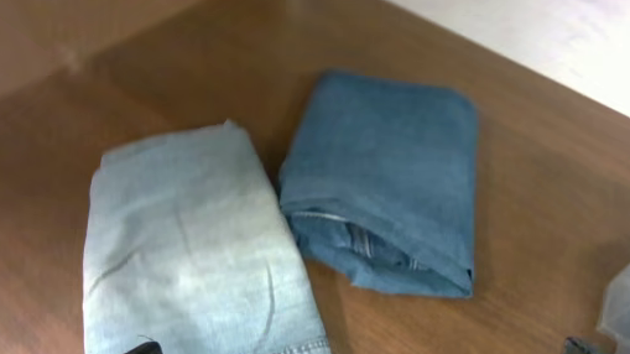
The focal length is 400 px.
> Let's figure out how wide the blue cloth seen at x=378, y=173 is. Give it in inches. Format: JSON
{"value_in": 7.4}
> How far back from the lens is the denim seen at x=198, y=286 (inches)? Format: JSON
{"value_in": 11.9}
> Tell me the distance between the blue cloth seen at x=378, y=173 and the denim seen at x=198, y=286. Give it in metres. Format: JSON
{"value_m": 0.178}
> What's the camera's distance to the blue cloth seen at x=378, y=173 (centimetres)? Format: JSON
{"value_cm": 36.7}
